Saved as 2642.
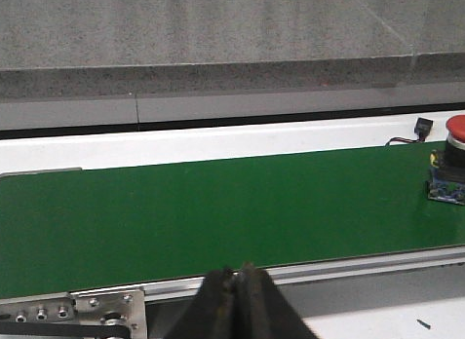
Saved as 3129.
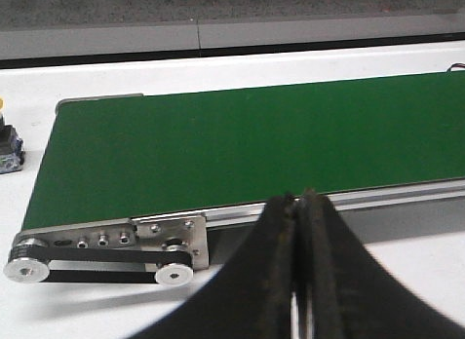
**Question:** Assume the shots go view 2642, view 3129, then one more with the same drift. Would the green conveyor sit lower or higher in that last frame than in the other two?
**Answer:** Higher

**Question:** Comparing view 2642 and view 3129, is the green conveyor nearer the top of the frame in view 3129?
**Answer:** Yes

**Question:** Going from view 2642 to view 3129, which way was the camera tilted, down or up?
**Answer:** Down

